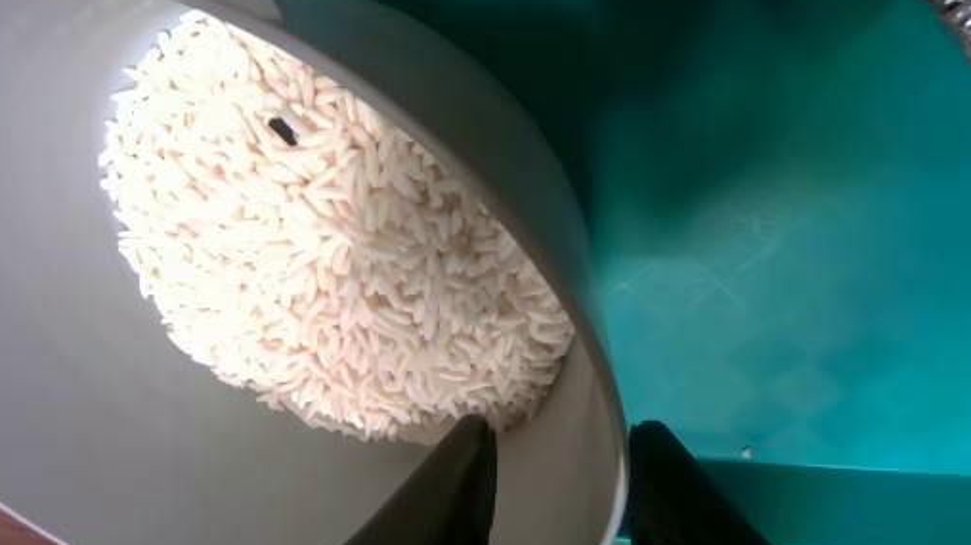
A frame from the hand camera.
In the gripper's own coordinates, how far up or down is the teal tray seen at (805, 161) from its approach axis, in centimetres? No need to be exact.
4 centimetres up
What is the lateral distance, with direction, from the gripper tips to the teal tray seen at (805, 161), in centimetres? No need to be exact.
4 centimetres right
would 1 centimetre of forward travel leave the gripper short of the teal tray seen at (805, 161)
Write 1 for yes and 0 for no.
1
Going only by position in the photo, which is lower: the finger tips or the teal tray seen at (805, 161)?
the finger tips
